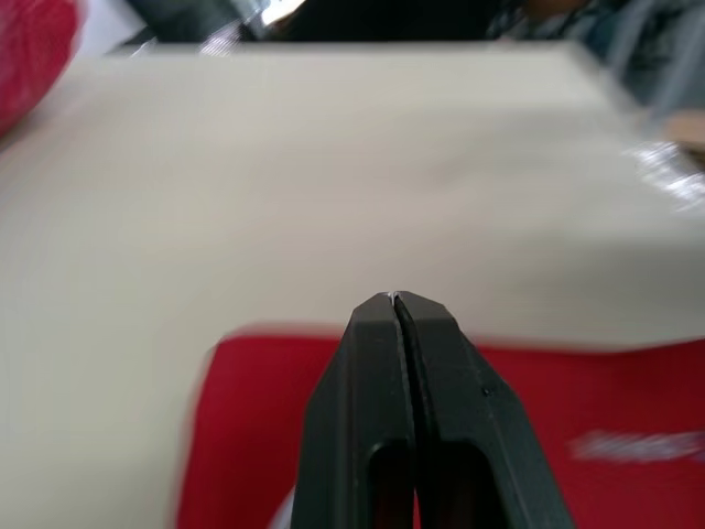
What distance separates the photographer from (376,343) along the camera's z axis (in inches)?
2.71

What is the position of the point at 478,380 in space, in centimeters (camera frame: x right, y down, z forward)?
(1.8, 1.6, 6.4)

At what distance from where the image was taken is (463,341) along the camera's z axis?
0.234ft

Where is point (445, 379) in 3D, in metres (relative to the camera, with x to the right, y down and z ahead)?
(0.013, 0.016, 0.063)

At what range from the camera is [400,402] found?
0.059 metres

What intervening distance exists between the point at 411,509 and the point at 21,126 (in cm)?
54.0

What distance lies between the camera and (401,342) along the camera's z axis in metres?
0.070

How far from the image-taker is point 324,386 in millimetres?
68

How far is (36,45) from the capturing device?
1.225 feet

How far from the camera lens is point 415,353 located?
68 mm

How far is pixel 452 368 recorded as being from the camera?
65 mm

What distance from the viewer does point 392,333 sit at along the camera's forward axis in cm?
7.1

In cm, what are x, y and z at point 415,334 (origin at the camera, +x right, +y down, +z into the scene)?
(1.0, 1.1, 7.1)
